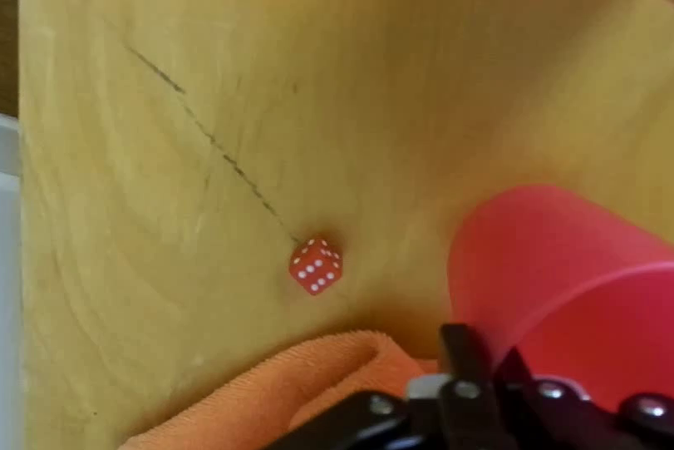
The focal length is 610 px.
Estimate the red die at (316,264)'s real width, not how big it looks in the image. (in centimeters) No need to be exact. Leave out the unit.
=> 2
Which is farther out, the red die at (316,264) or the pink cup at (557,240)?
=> red die
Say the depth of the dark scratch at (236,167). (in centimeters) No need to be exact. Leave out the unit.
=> 22
